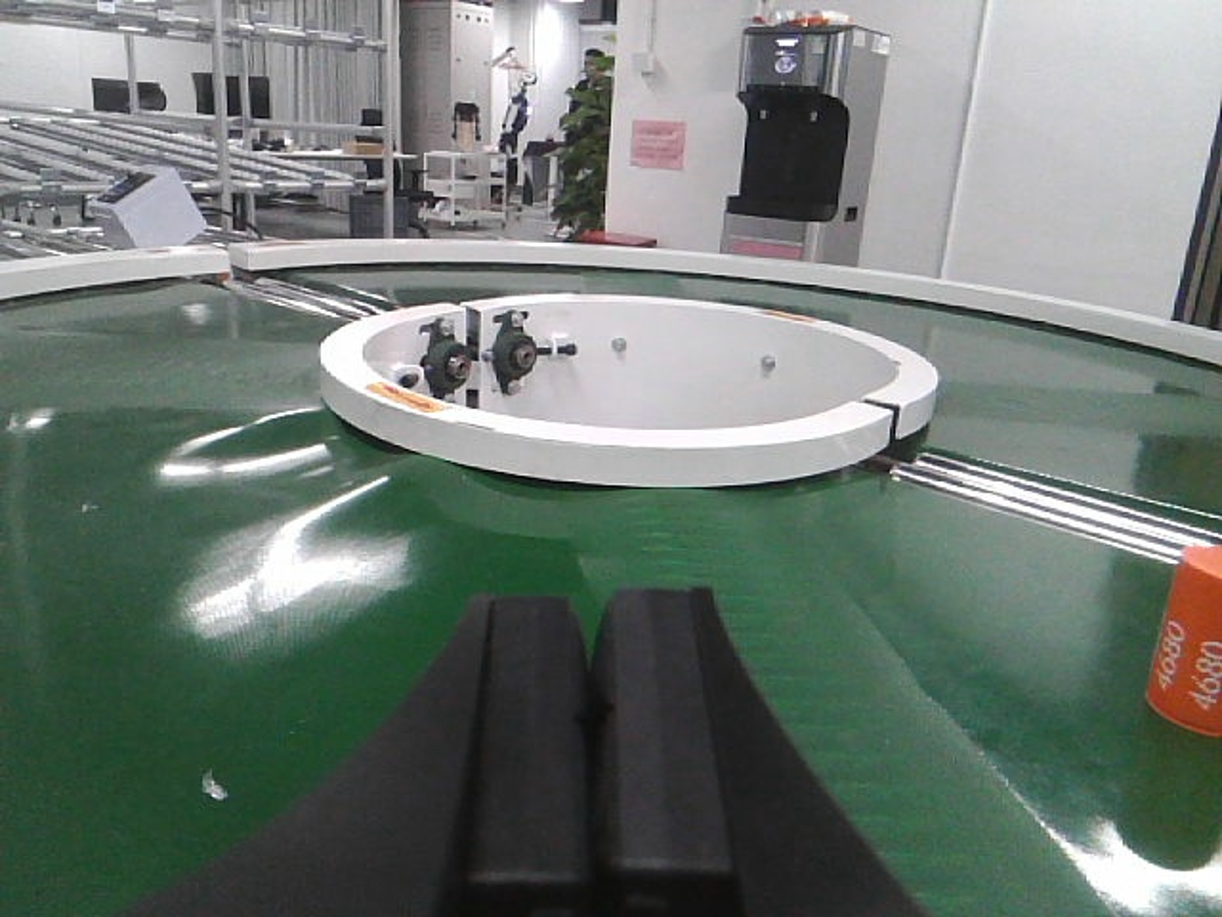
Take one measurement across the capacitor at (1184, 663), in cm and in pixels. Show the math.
Actual size ≈ 8.2 cm
Edges: (1184, 551), (1184, 728)
Apparent size = 728 - 551 = 177 px
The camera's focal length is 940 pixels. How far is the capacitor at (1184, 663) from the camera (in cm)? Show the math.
Depth = focal length × actual size / apparent size = 940 × 8.2 / 177 = 43.5 cm
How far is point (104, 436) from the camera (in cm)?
70.6
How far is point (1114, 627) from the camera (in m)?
0.519
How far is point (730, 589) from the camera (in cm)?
53.3
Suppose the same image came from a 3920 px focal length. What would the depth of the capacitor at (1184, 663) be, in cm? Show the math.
Depth = focal length × actual size / apparent size = 3920 × 8.2 / 177 = 181.6 cm
